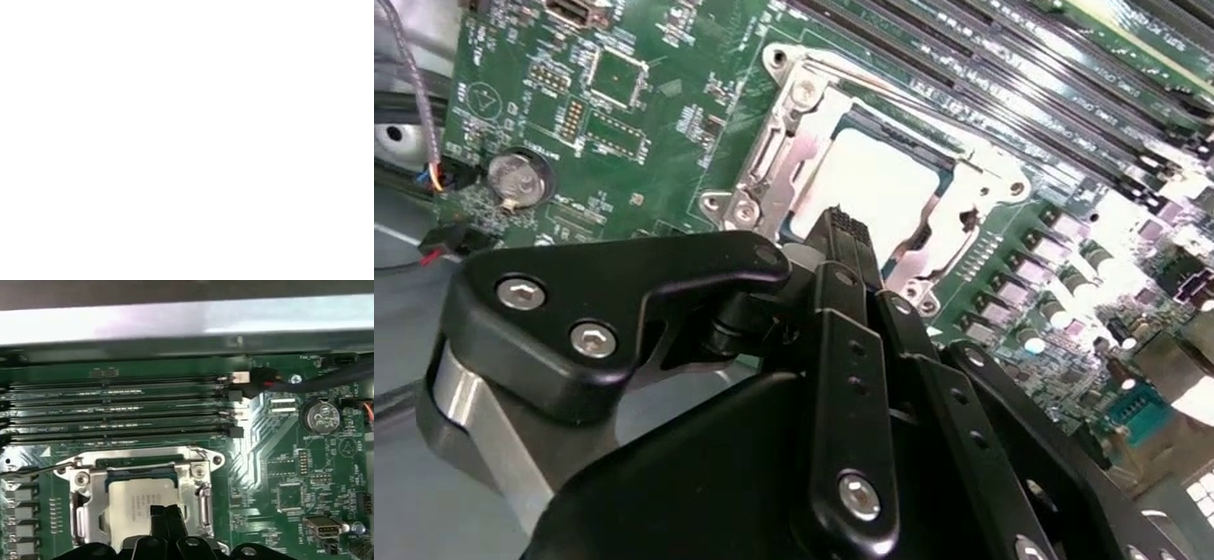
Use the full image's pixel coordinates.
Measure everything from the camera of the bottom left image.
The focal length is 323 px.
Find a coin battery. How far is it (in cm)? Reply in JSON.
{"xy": [319, 416], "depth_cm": 19.5}
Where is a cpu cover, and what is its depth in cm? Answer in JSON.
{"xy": [143, 461], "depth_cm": 19.3}
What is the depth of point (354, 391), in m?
0.203
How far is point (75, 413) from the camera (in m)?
0.193
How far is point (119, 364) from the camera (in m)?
0.195
